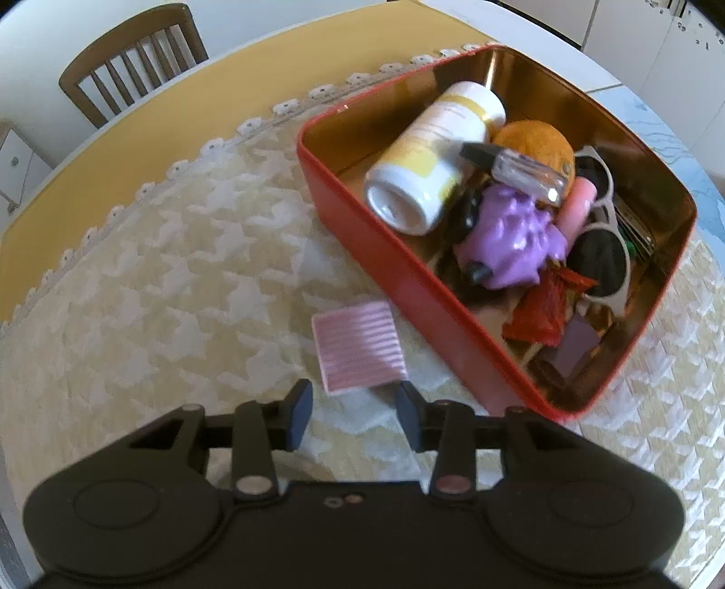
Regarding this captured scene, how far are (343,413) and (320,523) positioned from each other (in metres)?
0.123

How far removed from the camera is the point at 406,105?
181 millimetres

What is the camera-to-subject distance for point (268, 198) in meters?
0.215

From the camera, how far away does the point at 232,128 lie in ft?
0.803

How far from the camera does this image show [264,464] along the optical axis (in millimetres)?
62

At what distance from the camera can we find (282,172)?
0.221 metres

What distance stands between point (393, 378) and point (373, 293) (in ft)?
0.158

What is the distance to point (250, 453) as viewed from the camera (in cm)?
6.5

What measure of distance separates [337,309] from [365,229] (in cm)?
5.7

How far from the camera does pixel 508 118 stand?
220 mm

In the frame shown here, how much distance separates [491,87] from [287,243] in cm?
19.5

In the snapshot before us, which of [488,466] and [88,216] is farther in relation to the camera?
[88,216]

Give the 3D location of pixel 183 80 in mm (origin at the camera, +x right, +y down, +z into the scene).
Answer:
(-202, -268, 290)

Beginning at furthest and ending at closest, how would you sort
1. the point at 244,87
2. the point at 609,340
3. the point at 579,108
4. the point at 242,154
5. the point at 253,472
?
the point at 244,87
the point at 242,154
the point at 579,108
the point at 609,340
the point at 253,472

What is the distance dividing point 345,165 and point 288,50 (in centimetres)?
21.5

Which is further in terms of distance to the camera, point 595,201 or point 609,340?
point 595,201

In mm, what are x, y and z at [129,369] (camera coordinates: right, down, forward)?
(-152, 40, 188)

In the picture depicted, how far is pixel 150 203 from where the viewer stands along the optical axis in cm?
23.0

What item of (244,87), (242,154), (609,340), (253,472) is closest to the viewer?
(253,472)

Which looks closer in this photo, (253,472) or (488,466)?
(253,472)

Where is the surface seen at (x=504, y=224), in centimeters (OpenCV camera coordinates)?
(6.5, -3.7, 13.4)

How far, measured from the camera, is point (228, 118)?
0.250 m

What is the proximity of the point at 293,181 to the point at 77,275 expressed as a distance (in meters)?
0.208
